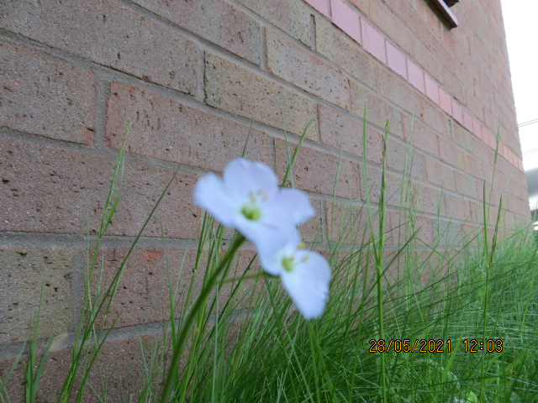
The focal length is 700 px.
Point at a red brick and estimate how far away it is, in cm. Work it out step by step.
Location: (178, 132)
Endpoints: (108, 112), (272, 159)
Apparent span = sqrt((272 - 108)^2 + (159 - 112)^2) = 171 px
True span ≈ 20.9 cm
Distance from the camera = focal length * true span / apparent span = 700 * 20.9 / 171 = 85.6 cm
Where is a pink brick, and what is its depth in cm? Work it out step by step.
Location: (373, 41)
Endpoints: (361, 18), (385, 62)
Apparent span = sqrt((385 - 361)^2 + (62 - 18)^2) = 50 px
True span ≈ 10.1 cm
Distance from the camera = focal length * true span / apparent span = 700 * 10.1 / 50 = 141.4 cm
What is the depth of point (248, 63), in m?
0.990
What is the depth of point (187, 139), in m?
0.865
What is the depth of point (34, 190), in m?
0.700
